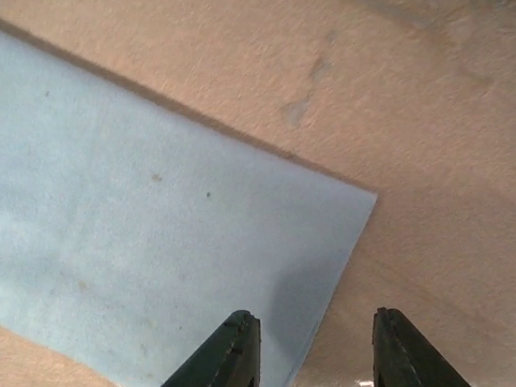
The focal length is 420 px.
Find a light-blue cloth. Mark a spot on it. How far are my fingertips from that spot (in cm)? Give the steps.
Where the fingertips would meet: pixel (317, 335), depth: about 9.6 cm
Light-blue cloth: pixel (130, 224), depth: about 10.6 cm
Ahead = object depth - fingertip depth = 10.6 - 9.6 = 1.0 cm
Right of the fingertips: about -4.8 cm
Down from the fingertips: about -2.4 cm
Distance = sqrt(ahead^2 + right^2 + down^2) = sqrt(1.0^2 + (-4.8)^2 + (-2.4)^2) = 5.5 cm
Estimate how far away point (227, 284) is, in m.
0.107
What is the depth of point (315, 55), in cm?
10.2
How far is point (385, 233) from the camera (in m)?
0.105
